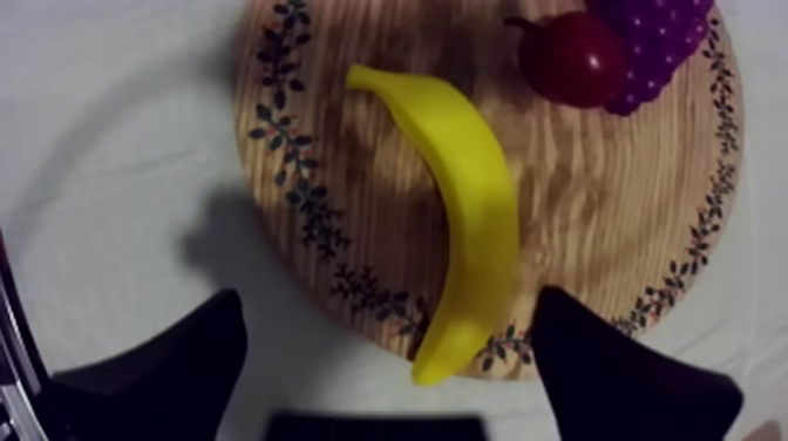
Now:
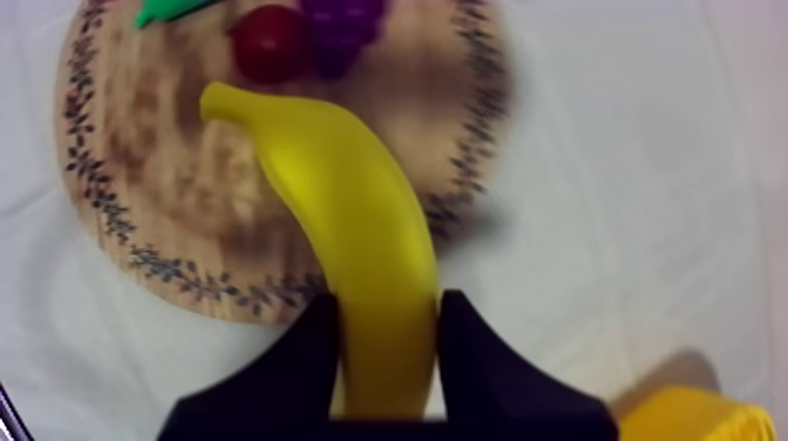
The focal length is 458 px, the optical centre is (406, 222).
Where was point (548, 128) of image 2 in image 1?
[747, 208]
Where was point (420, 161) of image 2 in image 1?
[667, 223]
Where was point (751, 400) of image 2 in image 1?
out of view
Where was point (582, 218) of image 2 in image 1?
[747, 293]
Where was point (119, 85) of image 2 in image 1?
[350, 37]
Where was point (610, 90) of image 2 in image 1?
[787, 181]
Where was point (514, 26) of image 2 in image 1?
[743, 105]
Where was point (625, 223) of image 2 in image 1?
[769, 301]
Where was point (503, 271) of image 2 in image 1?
[688, 335]
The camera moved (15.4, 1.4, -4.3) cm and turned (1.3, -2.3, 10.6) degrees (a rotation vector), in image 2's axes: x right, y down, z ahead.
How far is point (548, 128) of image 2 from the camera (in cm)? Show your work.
In image 1: (747, 208)
Lens distortion: too large to triangulate
Depth: about 29.4 cm
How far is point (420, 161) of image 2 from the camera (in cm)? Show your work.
In image 1: (667, 223)
Lens distortion: too large to triangulate
Depth: about 27.5 cm
